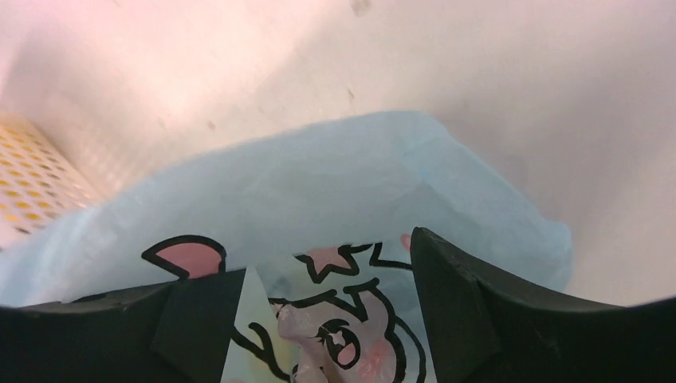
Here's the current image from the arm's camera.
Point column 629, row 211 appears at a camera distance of 18 cm.
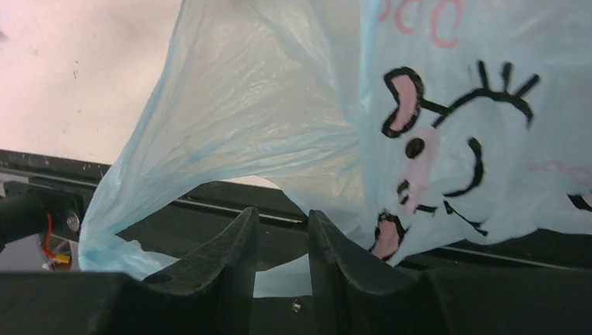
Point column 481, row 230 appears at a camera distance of 23 cm.
